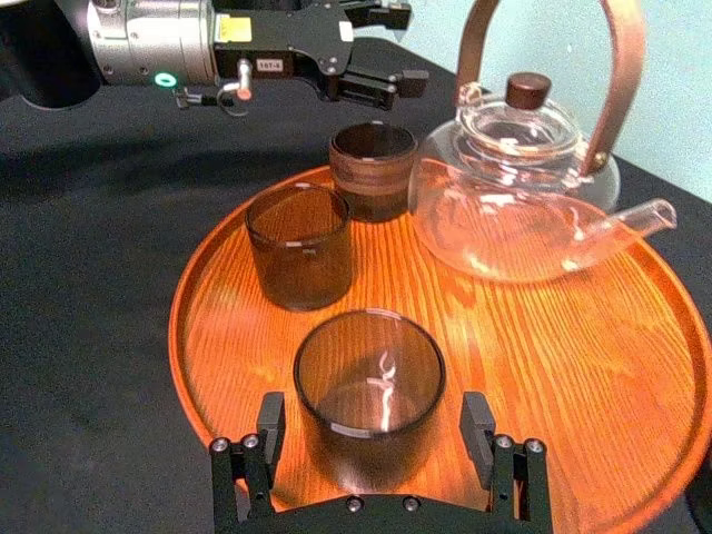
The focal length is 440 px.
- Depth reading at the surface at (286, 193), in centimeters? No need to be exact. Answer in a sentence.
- I'd estimate 30cm.
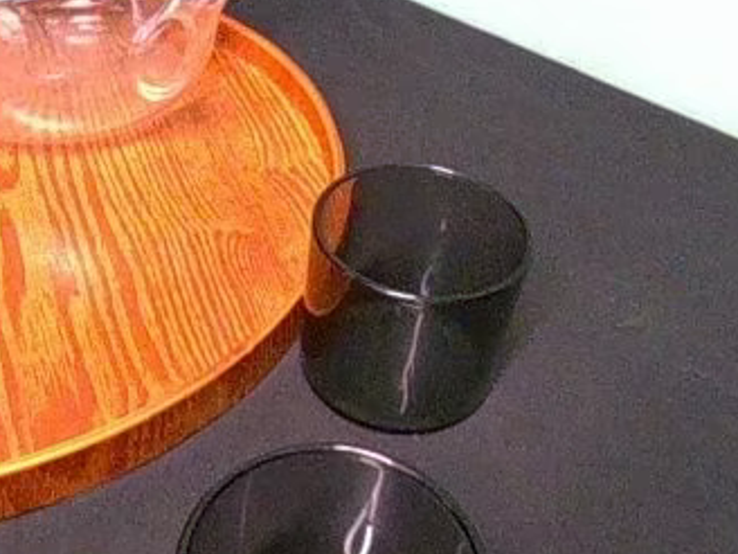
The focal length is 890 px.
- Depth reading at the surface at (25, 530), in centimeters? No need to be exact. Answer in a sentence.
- I'd estimate 24cm.
